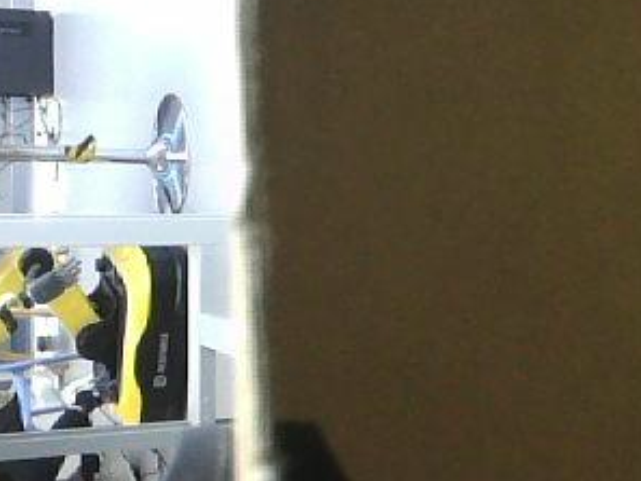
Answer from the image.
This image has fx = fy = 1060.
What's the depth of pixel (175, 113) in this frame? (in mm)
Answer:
Approx. 3471 mm.
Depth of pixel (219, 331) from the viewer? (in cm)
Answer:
Approx. 280.9 cm.
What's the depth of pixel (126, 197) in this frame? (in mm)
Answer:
Approx. 3868 mm.
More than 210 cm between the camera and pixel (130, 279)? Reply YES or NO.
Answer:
YES.
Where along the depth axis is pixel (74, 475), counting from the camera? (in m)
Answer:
Approx. 3.728 m.
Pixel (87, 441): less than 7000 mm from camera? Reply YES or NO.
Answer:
YES.
